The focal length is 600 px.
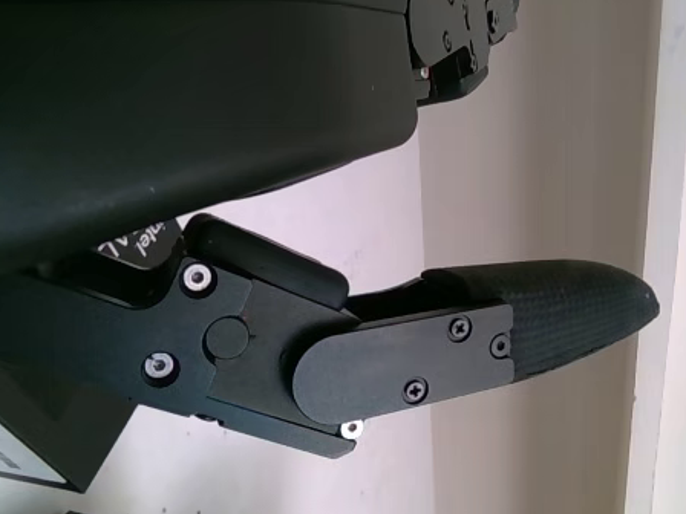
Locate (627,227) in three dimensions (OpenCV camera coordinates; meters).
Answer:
(0.240, -0.025, 0.499)

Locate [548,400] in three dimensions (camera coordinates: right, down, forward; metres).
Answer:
(0.199, 0.138, 0.569)

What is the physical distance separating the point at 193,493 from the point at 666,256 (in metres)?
0.41

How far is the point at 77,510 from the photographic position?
0.22 meters

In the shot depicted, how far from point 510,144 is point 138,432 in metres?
0.39

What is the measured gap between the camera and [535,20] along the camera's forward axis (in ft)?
1.55

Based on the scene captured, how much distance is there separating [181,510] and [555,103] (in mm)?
406

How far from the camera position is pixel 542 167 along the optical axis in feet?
1.67

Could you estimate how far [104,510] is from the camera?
0.772ft

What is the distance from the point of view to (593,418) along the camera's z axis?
557mm

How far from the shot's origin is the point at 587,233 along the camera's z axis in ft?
1.68

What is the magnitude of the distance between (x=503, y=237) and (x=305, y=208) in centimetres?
24.1

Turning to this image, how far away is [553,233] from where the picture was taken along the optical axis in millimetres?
524

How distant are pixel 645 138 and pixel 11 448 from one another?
47.3cm

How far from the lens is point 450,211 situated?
55.2 centimetres

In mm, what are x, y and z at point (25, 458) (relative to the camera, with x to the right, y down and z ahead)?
(-86, 55, 164)

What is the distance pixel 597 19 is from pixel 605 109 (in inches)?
2.71

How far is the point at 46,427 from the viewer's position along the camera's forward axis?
6.38 inches
